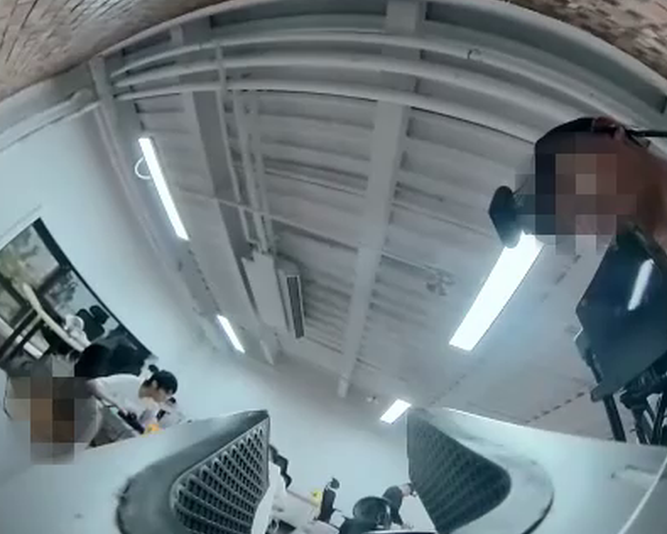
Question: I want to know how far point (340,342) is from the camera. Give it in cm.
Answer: Around 393.0 centimetres.

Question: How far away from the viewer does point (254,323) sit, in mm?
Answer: About 4305 millimetres from the camera.

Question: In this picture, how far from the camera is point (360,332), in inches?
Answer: Roughly 124.7 inches.

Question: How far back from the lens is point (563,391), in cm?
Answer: It's 247.8 centimetres away.

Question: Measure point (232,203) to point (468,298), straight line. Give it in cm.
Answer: roughly 246.8 centimetres

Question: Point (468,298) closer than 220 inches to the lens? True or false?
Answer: True.

